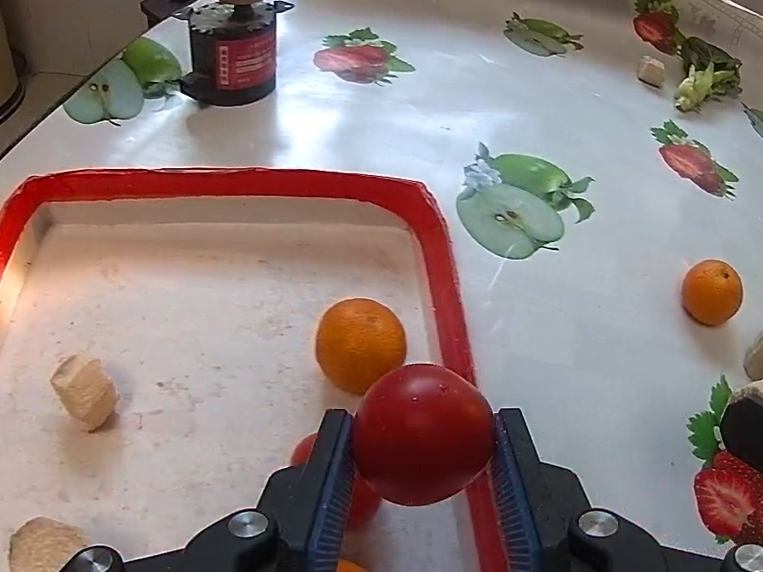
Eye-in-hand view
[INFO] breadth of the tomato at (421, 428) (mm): 32
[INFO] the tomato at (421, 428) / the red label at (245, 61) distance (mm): 267
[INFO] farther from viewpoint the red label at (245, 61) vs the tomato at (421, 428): red label
